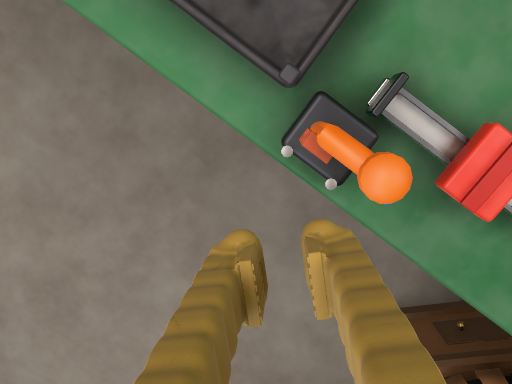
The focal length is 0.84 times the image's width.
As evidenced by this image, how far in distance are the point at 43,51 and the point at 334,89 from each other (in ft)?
3.67

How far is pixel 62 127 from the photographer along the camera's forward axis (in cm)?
132.0

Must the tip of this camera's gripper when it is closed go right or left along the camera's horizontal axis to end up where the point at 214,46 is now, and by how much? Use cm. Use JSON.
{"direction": "left", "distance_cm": 6.1}

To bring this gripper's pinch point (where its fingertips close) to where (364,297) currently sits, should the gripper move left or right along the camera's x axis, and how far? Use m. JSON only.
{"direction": "right", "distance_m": 0.021}

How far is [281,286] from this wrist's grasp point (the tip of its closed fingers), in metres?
1.17

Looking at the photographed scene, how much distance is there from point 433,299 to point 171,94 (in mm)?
1015

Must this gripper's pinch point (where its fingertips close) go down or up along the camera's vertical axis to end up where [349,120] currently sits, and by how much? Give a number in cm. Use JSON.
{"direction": "up", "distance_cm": 11.0}

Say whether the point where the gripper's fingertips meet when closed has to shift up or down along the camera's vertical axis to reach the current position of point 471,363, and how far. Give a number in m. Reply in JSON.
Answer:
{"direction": "down", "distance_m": 0.363}

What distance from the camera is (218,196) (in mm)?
1328

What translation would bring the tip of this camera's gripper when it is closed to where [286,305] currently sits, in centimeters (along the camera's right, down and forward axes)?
(8.2, 32.2, 114.8)

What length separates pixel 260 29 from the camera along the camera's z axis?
46.4 centimetres

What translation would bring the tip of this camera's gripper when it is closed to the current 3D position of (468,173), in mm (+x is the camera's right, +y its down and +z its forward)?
(197, -57, 203)

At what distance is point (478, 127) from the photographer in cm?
47.4

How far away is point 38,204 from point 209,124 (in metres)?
0.60

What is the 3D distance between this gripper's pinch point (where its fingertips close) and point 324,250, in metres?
0.04

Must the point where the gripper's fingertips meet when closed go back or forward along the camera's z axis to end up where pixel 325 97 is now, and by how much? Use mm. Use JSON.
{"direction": "forward", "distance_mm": 201}

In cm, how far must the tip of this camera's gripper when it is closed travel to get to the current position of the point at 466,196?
28.3

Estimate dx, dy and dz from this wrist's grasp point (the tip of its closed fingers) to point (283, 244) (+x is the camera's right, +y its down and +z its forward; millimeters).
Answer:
(70, 124, 1112)

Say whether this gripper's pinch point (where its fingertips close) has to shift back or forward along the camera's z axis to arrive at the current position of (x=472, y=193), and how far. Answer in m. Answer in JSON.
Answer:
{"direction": "forward", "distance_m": 0.200}

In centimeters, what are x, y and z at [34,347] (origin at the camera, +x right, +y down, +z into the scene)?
(-74.8, 52.5, 146.4)
